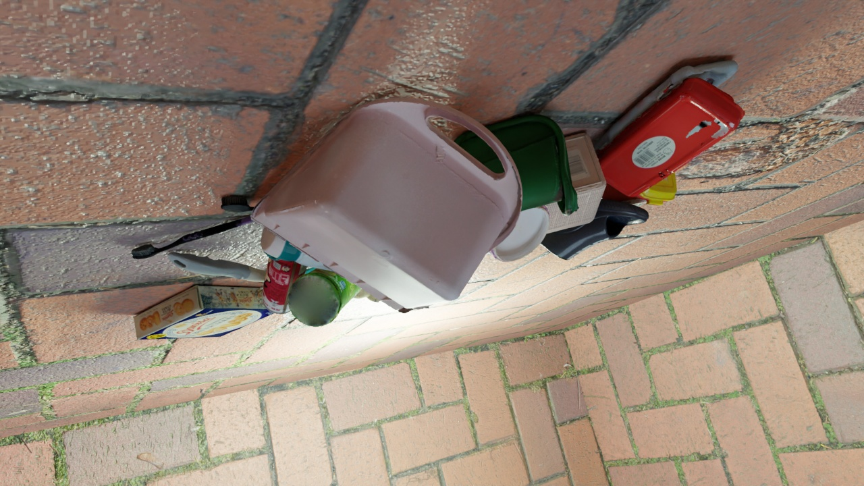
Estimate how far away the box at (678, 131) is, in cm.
73.1
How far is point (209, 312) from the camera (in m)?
1.065
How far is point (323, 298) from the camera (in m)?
0.853
